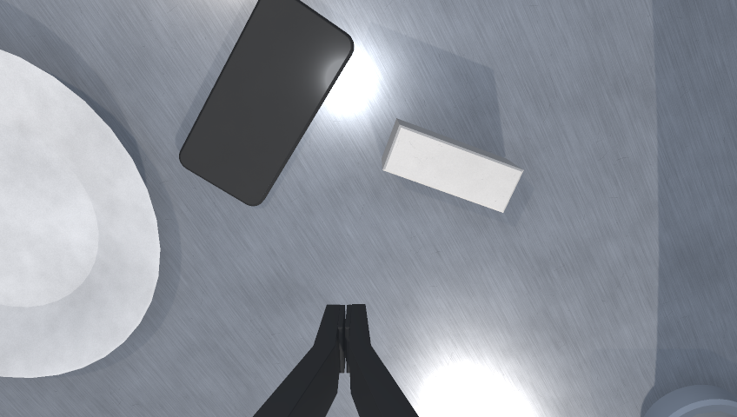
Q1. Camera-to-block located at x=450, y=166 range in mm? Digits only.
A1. 273

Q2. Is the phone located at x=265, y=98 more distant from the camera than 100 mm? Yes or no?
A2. Yes.

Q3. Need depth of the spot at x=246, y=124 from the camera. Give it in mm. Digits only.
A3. 299

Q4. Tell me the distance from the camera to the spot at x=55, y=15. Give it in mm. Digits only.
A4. 286

